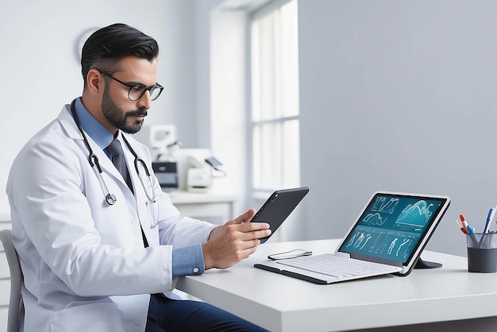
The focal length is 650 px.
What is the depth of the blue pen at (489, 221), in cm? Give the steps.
Edge pixels: (496, 205), (485, 233)
Physical size parallel to the image plane ≈ 6.6 cm
Size in the image = √((496 - 485)² + (233 - 205)²) = 30 px
Depth = focal length × physical size / size in the image = 650 × 6.6 / 30 = 143.0 cm
